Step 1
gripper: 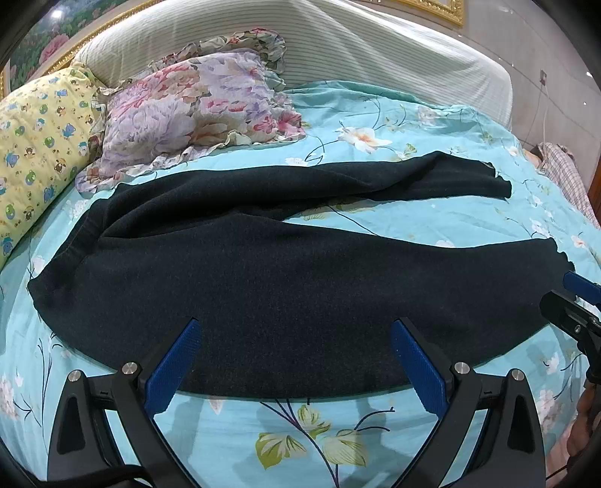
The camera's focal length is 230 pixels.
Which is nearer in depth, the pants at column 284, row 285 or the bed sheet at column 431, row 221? pants
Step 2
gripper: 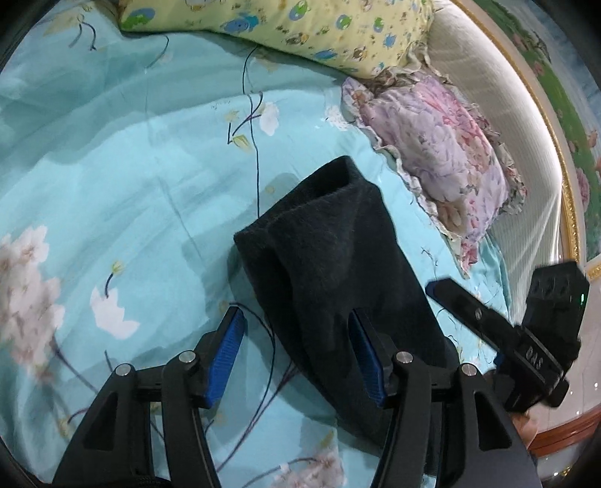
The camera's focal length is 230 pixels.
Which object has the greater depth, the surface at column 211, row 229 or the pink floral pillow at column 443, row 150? pink floral pillow at column 443, row 150
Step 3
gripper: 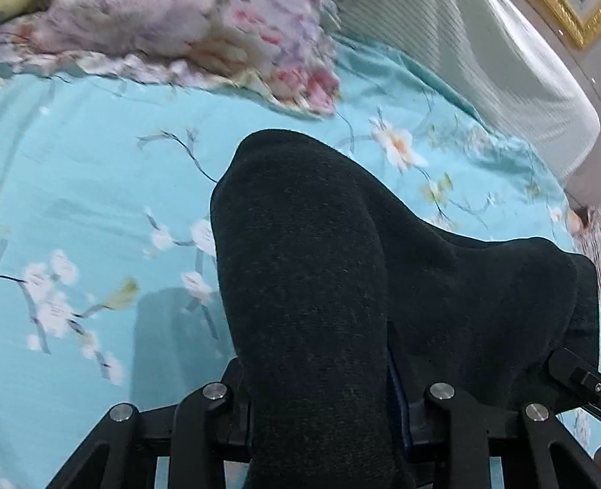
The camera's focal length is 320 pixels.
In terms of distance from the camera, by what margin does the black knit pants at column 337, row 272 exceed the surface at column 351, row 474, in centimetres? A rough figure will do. 4
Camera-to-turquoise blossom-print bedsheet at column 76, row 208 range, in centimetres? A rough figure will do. 20
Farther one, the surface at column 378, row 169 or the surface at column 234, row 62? surface at column 378, row 169
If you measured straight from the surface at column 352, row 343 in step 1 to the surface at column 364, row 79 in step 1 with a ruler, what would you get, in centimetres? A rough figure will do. 57
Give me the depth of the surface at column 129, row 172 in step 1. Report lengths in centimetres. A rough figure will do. 32
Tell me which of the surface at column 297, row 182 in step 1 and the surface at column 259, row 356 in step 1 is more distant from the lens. surface at column 297, row 182 in step 1
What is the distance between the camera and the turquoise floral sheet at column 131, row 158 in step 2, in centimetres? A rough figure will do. 10
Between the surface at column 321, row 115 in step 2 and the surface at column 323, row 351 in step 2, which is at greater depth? surface at column 321, row 115 in step 2
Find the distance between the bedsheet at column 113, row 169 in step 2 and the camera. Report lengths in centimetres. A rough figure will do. 9
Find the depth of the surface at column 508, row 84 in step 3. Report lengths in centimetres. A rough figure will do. 52
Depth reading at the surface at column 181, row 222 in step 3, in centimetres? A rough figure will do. 23
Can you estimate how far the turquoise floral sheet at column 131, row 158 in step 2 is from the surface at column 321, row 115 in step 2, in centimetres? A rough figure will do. 22
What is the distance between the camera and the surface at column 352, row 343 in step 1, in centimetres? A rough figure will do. 15
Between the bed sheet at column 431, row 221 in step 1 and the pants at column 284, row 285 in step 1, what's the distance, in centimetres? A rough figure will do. 19
